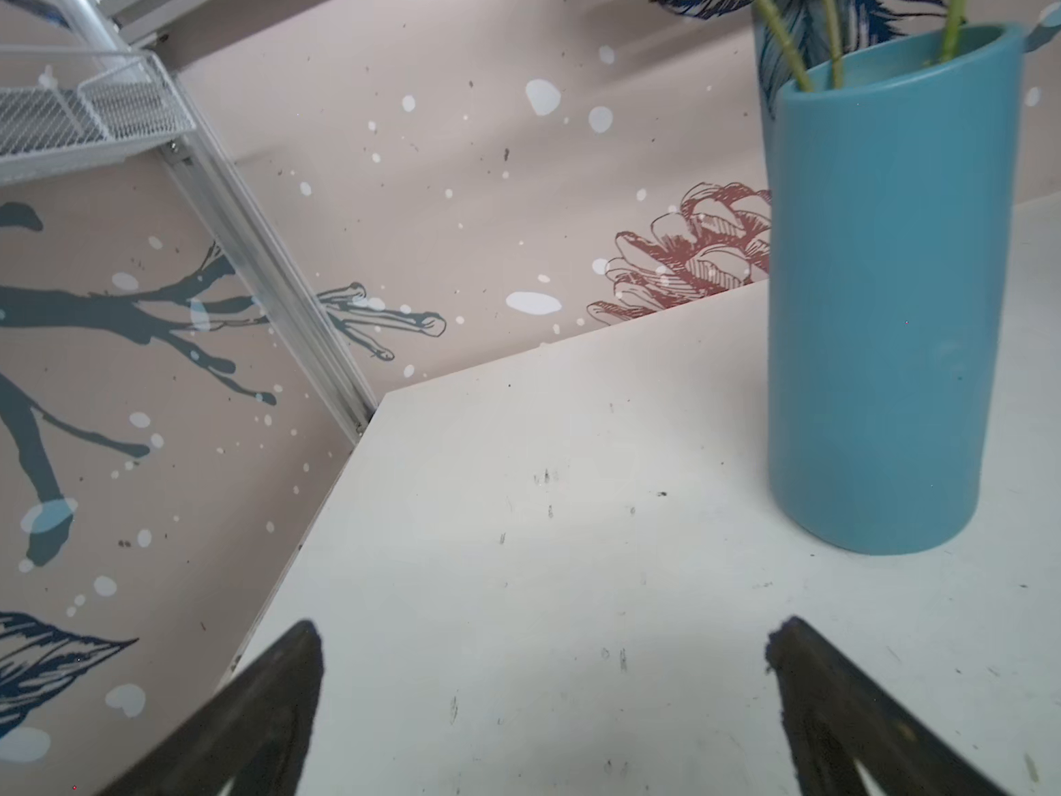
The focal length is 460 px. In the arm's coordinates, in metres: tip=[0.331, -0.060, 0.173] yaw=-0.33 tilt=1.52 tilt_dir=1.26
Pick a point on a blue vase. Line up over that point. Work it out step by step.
Blue vase: at (891, 160)
Spot straight below the gripper: below the picture
Offset right in the picture: about 0.136 m
Offset up in the picture: about 0.110 m
Picture right, in the arm's axes = (cos(yaw), sin(yaw)) = (cos(-0.33), sin(-0.33)) = (0.946, -0.324)
Picture up, in the arm's axes = (-sin(yaw), cos(yaw)) = (0.324, 0.946)
Move = offset right * picture right + offset up * picture up = 0.136 * (0.946, -0.324) + 0.110 * (0.324, 0.946) = (0.164, 0.060) m
Target = tip + move = (0.331, -0.060) + (0.164, 0.060) = (0.495, 0.000) m
Length of the move = sqrt(0.164^2 + 0.060^2) = 0.175 m
Lined up already (within 0.02 m)? 0.175 >= 0.02, so no
